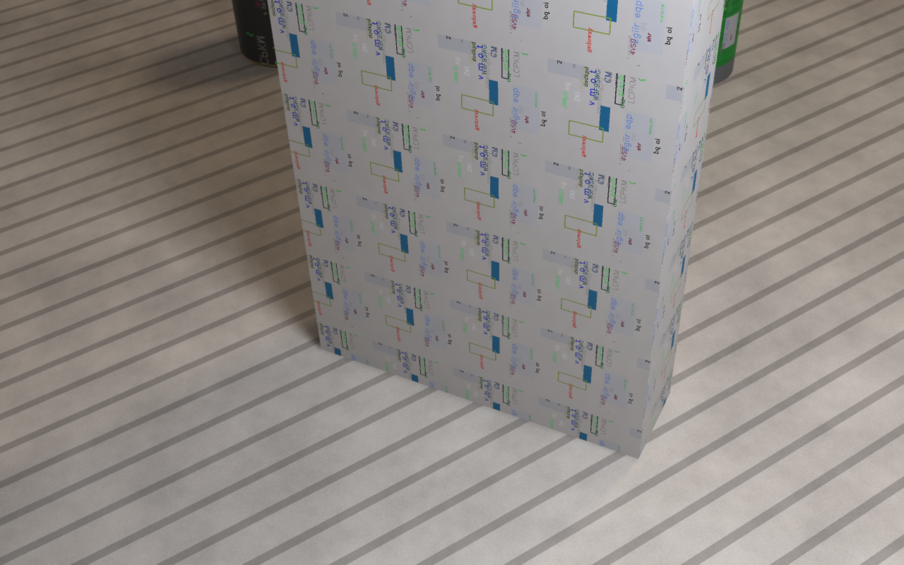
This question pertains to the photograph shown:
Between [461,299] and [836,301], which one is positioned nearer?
[461,299]

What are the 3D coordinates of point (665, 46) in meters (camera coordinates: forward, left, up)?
(0.444, -0.084, 0.093)

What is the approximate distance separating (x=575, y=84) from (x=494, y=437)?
225 mm

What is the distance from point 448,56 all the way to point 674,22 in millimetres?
107

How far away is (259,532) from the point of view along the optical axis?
22.74 inches

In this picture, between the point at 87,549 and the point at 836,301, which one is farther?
the point at 836,301

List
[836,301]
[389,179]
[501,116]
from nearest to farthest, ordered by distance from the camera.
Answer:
[501,116]
[389,179]
[836,301]

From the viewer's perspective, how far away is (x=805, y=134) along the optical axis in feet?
2.72

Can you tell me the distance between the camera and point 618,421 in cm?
59.3

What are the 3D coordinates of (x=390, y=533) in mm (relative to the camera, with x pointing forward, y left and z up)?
(574, 31, -128)

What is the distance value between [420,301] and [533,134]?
14.1 cm

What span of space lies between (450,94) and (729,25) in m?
0.42

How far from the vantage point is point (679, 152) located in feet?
1.57

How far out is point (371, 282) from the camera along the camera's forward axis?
616 millimetres

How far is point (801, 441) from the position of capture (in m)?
0.61

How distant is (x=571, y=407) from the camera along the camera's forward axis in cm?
60.4

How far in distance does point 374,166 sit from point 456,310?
0.301ft

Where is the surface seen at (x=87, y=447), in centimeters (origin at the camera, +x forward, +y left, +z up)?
(62.4, 20.3, -9.2)

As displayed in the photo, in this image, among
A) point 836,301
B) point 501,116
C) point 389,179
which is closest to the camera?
point 501,116

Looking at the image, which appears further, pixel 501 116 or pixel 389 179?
pixel 389 179

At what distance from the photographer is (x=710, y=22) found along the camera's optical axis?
1.525 feet

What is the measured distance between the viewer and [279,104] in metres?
0.88

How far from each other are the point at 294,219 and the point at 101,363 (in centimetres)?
16.9
